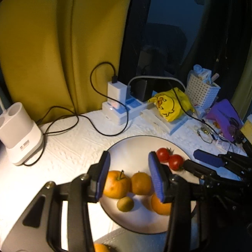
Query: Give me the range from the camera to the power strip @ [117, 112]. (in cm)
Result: 27.9 cm.
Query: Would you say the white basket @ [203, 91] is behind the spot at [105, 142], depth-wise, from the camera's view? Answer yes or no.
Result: Yes.
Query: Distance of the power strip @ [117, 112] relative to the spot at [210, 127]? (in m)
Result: 0.241 m.
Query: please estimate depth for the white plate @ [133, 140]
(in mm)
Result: 223 mm.
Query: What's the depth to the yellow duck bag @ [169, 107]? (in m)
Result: 0.275 m.
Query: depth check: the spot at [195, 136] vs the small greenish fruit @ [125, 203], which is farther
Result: The spot at [195, 136].
